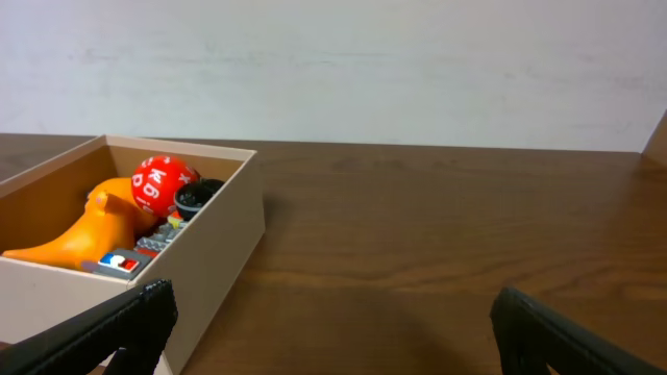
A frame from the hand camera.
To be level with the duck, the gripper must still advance 6.7 in.
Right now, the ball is 10.9 in from the gripper tips.
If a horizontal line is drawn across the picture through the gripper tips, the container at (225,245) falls above it.
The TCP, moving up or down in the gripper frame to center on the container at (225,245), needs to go 3.9 in down.
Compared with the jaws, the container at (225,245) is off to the left.
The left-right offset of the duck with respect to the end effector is 8.1 in left.
